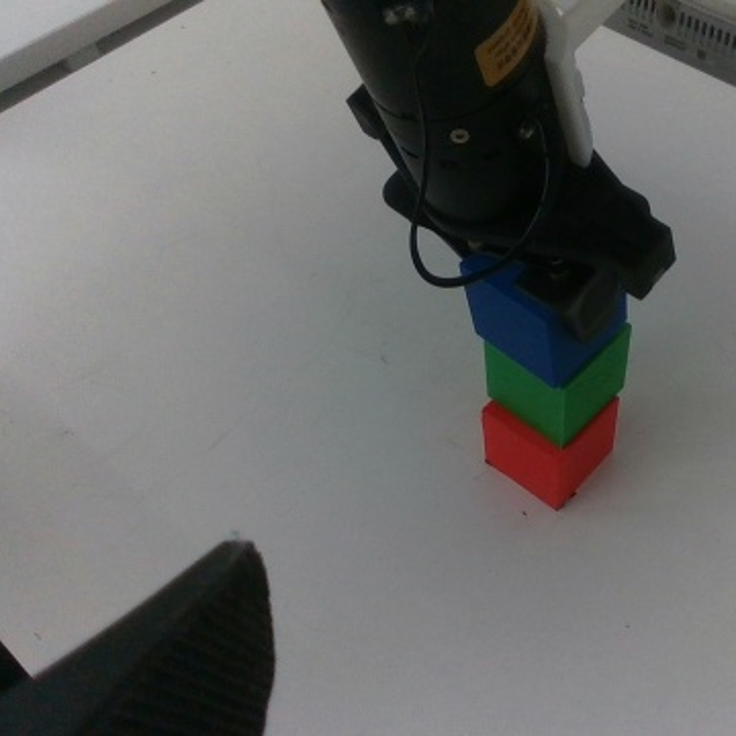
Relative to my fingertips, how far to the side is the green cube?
Right by 17 mm.
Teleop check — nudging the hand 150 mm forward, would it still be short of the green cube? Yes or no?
Yes.
